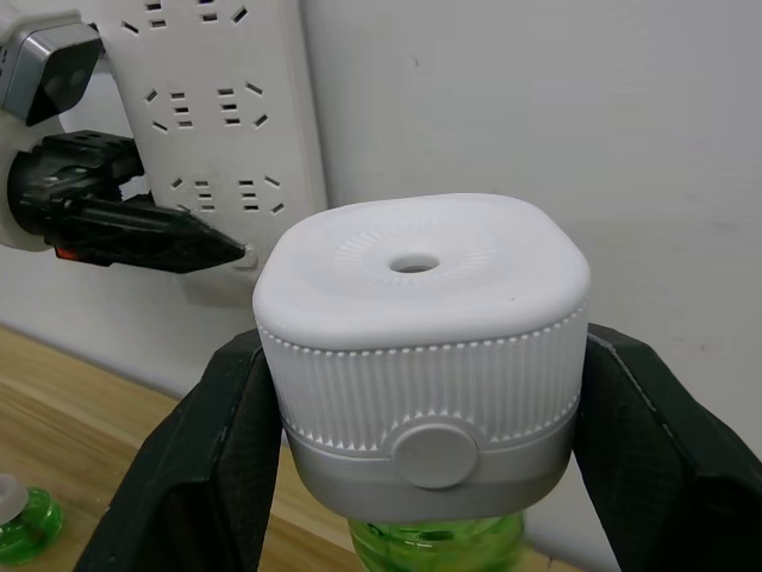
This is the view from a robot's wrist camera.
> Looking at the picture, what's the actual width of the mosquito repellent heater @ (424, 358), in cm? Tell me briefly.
Side to side, the width of the mosquito repellent heater @ (424, 358) is about 5.0 cm.
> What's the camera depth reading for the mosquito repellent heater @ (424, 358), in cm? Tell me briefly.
The estimated depth of the mosquito repellent heater @ (424, 358) from the camera is 6.5 cm.
